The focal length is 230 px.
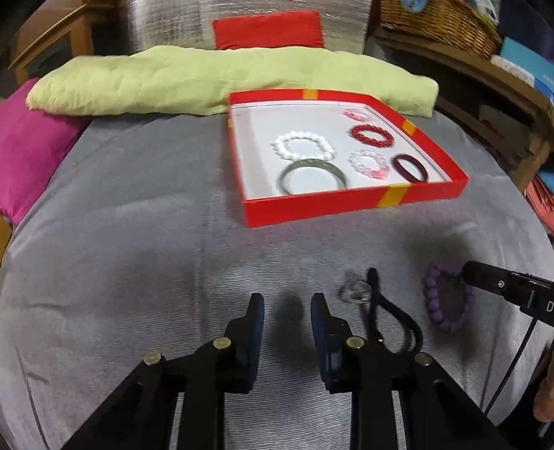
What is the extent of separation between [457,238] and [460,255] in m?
0.023

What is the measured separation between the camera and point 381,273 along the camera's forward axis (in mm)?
155

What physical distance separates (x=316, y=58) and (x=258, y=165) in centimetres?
34.4

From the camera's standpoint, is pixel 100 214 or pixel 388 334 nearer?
pixel 388 334

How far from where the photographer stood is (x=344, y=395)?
0.102 meters

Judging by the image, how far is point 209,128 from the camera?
31.0 cm

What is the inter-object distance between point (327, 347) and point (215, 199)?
0.166m

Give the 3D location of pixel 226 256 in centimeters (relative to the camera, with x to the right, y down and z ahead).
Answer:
(-3.7, 2.3, 16.5)

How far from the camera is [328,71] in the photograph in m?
0.382

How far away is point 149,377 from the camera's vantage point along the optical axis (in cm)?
5.2

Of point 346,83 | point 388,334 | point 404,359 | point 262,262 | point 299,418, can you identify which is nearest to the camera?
point 404,359

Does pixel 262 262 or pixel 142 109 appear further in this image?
pixel 142 109

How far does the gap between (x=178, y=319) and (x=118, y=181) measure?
19.7 cm

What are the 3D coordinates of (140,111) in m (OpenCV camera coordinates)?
(-0.233, -0.198, 0.304)

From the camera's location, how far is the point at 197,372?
2.29 inches

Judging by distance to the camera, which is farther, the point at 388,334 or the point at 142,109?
the point at 142,109

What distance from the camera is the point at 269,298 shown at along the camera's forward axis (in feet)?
0.470

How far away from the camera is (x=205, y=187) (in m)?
0.218

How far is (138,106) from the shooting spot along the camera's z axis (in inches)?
11.37

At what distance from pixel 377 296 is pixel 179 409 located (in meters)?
0.148

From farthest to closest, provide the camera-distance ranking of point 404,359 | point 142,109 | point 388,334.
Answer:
point 142,109 > point 388,334 > point 404,359

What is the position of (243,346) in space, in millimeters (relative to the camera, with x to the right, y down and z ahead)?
(-13, 45, 75)

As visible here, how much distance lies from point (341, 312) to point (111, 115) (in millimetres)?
489
